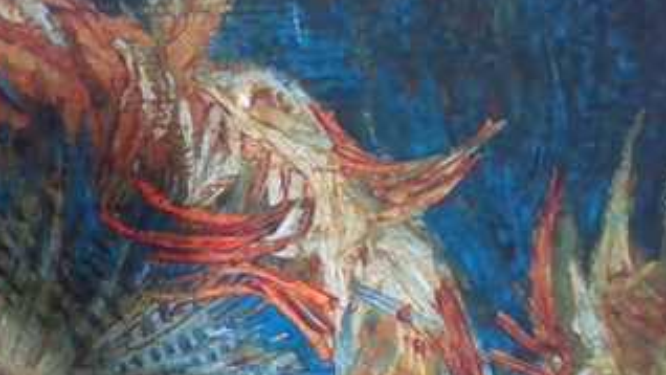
**Question:** Tell me the distance from the viewpoint to pixel (382, 124).
Options: 43.3 centimetres | 79.9 centimetres
**Answer:** 43.3 centimetres

**Question:** How far back from the lens is pixel (132, 55)?
Options: 21.2 centimetres | 10.7 centimetres | 42.0 centimetres | 5.4 centimetres
**Answer:** 42.0 centimetres

**Question:** What distance separates pixel (459, 34) from the camera?
Options: 30.2 centimetres | 20.8 centimetres | 14.3 centimetres | 43.9 centimetres
**Answer:** 43.9 centimetres

**Question:** How much distance separates the camera from pixel (612, 174)?
Options: 74.6 centimetres | 44.6 centimetres
**Answer:** 44.6 centimetres

**Question:** quick q: pixel (417, 313) under 28 centimetres from the cam?
Options: Yes | No
**Answer:** No

